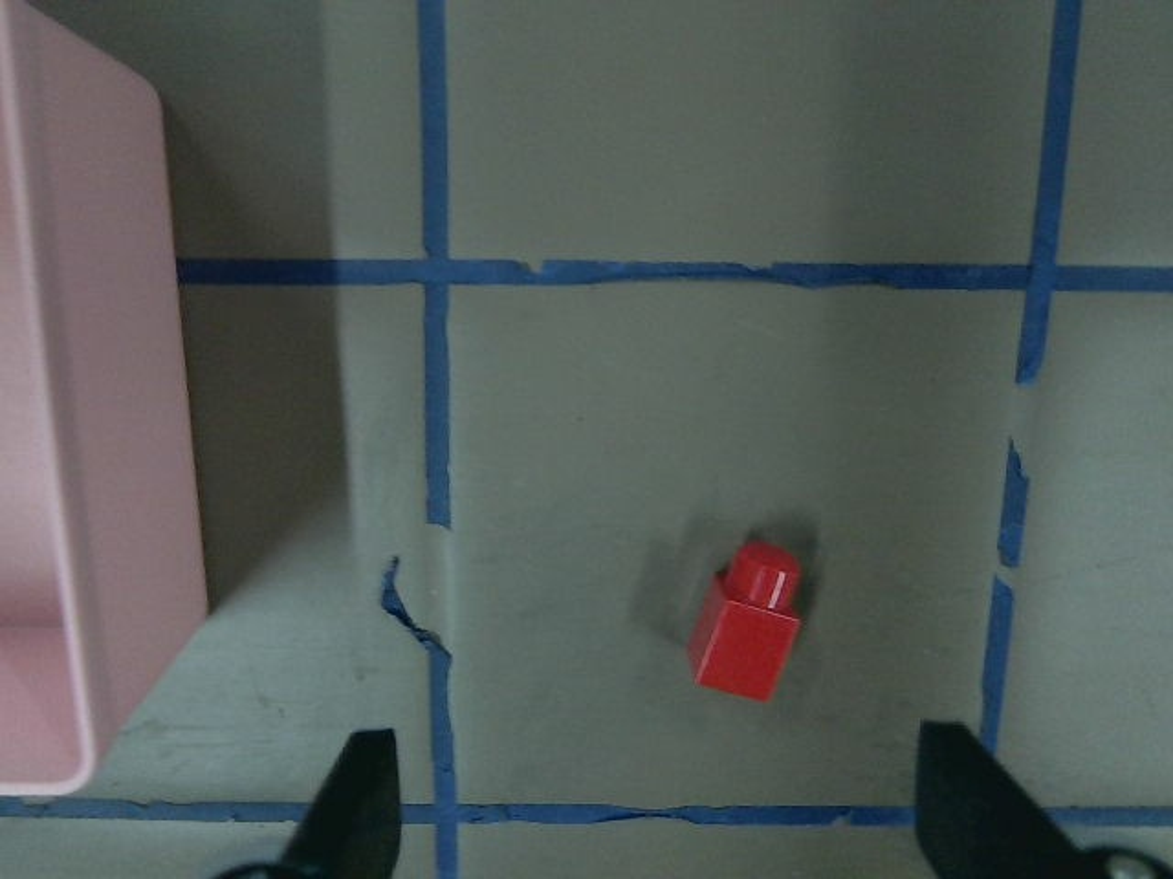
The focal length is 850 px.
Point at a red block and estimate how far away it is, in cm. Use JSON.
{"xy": [746, 627], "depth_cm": 33.0}
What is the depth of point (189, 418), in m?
0.343
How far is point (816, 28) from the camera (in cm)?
31.4
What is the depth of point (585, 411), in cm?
34.4
